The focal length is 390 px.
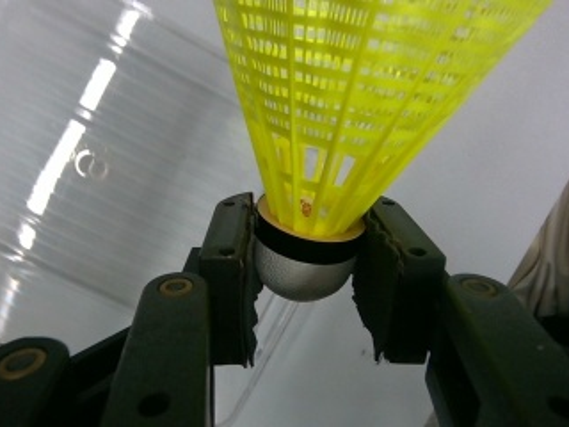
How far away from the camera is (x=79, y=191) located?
0.23 meters

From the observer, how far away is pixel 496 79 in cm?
25.7

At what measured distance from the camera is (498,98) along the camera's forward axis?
260 mm

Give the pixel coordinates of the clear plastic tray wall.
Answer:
(25, 159)

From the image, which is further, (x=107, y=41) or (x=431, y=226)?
(x=431, y=226)

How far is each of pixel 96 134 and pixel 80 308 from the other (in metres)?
0.11

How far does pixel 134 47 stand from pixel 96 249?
125 millimetres

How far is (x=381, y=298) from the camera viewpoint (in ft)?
0.27

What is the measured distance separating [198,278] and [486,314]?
50 millimetres

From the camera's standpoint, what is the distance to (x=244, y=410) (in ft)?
0.89

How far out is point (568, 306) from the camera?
0.34m

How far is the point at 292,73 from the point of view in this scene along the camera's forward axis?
0.07 m

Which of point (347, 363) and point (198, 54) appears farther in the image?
point (347, 363)

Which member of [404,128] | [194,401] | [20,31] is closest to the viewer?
[194,401]

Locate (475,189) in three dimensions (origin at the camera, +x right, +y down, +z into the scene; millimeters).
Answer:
(130, -16, 268)

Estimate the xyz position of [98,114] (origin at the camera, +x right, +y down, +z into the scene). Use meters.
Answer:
(-0.111, -0.059, 0.225)

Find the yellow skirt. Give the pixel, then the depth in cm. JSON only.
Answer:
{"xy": [363, 98], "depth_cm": 6.5}

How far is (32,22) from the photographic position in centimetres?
21.2

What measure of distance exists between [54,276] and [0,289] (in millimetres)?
34
